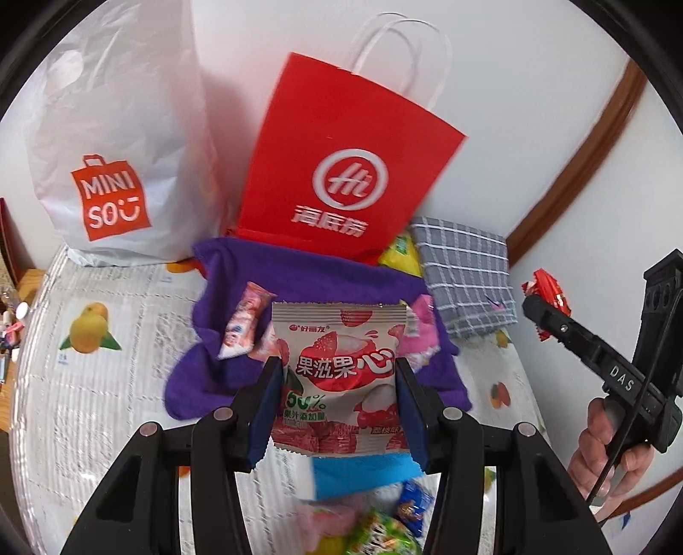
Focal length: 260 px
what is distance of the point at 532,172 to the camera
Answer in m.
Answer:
0.443 meters
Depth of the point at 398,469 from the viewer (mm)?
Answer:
197 millimeters
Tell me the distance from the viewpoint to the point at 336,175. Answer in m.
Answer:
0.274 meters
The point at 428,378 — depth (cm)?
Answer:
34.3 centimeters
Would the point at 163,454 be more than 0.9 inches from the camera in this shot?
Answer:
yes
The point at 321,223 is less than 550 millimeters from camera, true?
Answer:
yes
